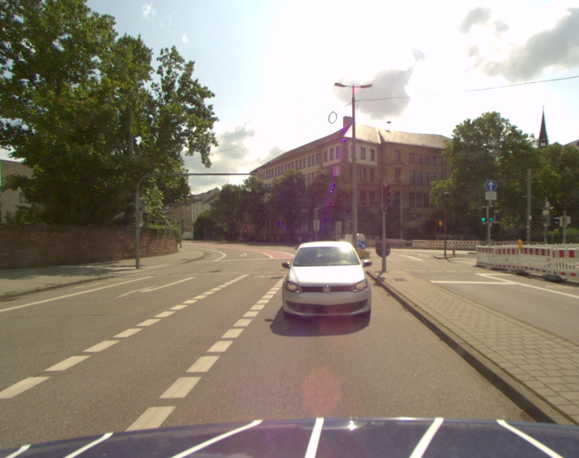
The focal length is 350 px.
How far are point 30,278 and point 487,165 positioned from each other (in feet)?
174

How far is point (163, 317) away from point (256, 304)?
2.21 metres

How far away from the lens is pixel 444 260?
2272cm

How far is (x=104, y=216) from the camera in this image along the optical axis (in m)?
22.3

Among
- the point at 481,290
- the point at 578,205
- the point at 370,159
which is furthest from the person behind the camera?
the point at 370,159

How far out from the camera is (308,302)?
6.09 metres

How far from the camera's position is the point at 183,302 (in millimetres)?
9652

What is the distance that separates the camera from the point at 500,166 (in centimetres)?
4901

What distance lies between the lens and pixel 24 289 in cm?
1291

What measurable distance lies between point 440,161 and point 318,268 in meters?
72.7

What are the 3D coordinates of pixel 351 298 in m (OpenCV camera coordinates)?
(1.12, 1.22, 6.04)

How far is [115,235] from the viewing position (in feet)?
81.8

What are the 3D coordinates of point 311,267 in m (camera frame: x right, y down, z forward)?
(0.58, 0.92, 8.36)

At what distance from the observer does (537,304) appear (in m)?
7.78

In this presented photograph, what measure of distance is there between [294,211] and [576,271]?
55104mm

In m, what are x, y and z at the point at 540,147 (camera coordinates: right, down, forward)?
(41.19, -13.30, 54.22)

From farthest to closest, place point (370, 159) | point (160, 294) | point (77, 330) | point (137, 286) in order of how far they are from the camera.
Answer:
point (370, 159), point (137, 286), point (160, 294), point (77, 330)

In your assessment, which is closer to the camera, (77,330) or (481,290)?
(77,330)

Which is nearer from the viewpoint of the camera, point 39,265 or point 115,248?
point 39,265

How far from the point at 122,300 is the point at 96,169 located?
13.7 m

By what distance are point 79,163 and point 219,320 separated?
1765 centimetres

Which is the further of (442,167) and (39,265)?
(442,167)

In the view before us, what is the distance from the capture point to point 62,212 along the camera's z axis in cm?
2123
